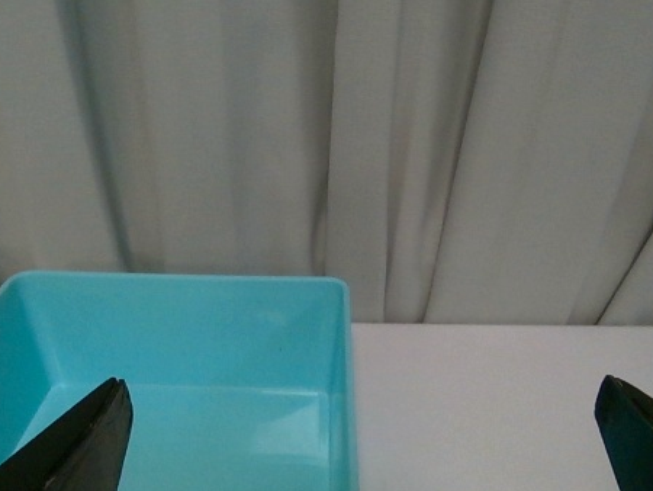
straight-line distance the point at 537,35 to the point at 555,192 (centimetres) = 12.5
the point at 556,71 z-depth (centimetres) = 40.3
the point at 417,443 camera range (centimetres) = 42.2
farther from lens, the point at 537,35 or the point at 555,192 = point at 555,192
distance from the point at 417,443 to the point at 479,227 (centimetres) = 17.7
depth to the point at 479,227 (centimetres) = 47.4
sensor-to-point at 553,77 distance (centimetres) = 40.5
